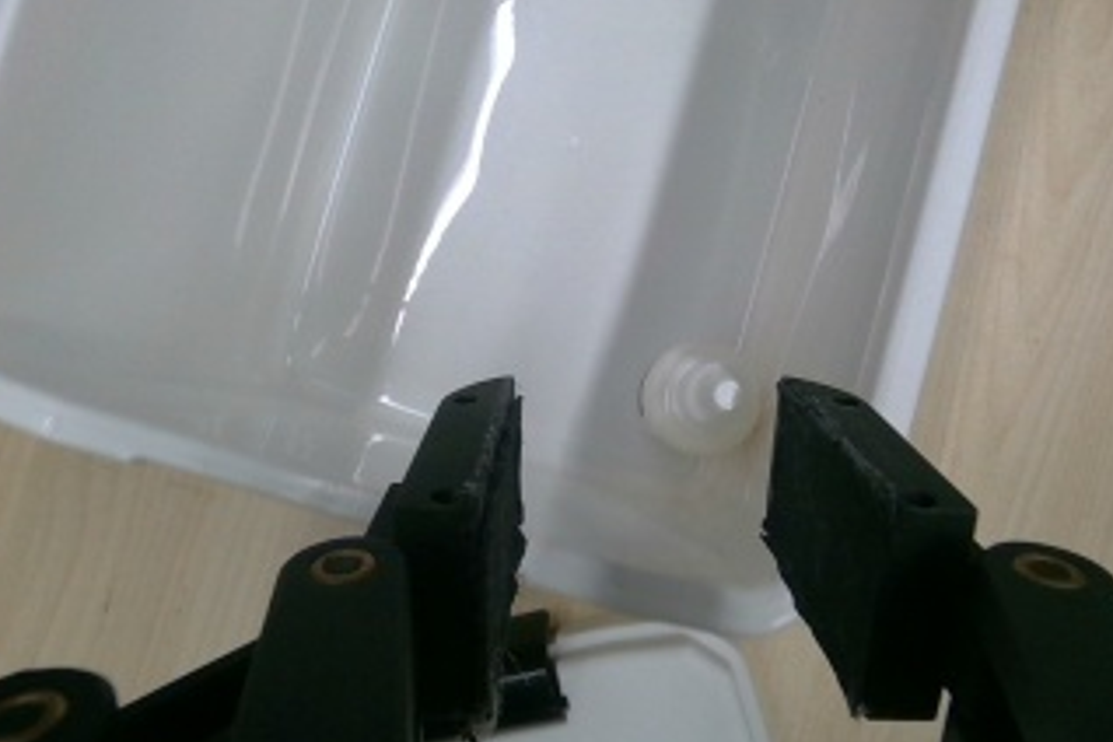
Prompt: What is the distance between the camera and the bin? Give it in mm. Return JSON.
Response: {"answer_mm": 127}

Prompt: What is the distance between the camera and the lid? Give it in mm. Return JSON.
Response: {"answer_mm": 223}

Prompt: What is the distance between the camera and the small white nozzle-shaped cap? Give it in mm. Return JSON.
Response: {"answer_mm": 237}

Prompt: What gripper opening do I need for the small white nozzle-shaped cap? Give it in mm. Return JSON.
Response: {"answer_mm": 38}

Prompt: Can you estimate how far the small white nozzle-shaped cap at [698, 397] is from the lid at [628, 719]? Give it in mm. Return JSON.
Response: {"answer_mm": 98}

